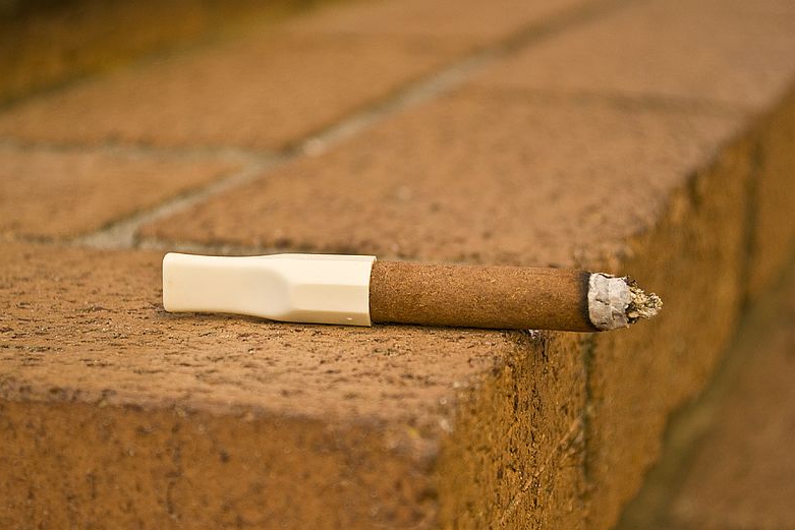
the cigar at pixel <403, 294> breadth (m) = 0.010
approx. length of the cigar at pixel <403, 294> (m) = 0.085
